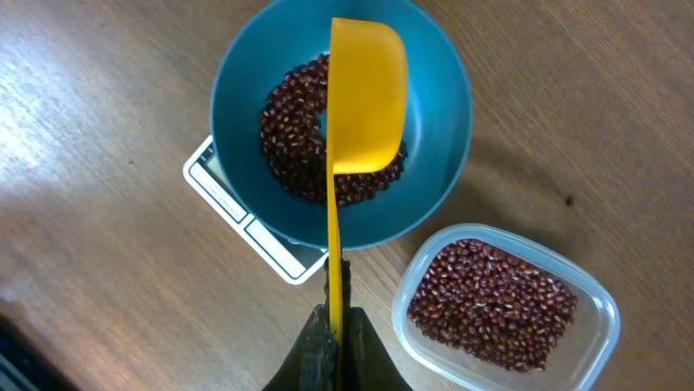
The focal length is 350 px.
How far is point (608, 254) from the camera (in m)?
0.325
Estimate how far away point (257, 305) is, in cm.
34.5
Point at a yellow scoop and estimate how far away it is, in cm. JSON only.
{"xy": [367, 75], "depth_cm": 12.7}
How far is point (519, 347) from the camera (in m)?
0.299
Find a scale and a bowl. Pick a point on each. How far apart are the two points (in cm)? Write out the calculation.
Scale: at (295, 260), depth ≈ 32.1 cm
Bowl: at (577, 358), depth ≈ 27.0 cm
Gap in the image plane ≈ 23.5 cm
Depth gap = 32.1 - 27.0 = 5.1 cm
Straight-line distance = √(gap in the image plane² + depth gap²) = √(23.5² + 5.1²) = 24.0 cm
